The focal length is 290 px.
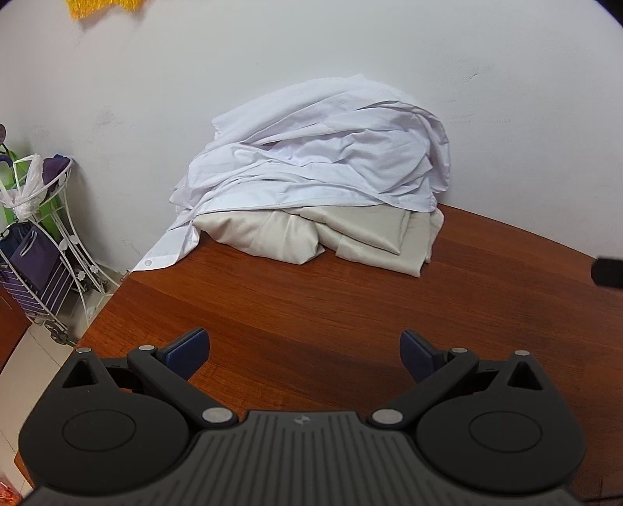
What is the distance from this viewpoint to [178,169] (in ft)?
2.435

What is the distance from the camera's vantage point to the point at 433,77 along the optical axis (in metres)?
0.408

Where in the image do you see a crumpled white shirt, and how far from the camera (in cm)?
(322,155), 47.9 cm

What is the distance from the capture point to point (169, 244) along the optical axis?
47.8 cm

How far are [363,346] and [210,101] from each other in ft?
1.941

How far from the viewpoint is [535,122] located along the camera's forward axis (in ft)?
1.241

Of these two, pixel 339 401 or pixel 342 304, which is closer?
pixel 339 401

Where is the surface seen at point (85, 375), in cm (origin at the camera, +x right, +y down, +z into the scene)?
(-7.8, 4.1, 7.5)

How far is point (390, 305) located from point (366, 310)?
1.52 inches

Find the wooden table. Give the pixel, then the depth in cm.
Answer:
(311,311), 40.8 cm

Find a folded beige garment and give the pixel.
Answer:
[350, 237]

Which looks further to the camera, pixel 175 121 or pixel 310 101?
pixel 175 121

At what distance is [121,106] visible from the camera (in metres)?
0.634

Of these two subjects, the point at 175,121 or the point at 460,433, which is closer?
the point at 460,433

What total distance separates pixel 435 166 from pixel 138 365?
0.543m

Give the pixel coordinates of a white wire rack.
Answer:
[64,245]

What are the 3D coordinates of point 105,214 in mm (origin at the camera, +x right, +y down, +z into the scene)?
(-876, -197, 1043)

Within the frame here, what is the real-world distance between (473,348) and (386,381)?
148 mm

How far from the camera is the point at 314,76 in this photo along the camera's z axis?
47.2 centimetres

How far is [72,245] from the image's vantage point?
3.429 feet

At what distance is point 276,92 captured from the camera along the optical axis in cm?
48.8
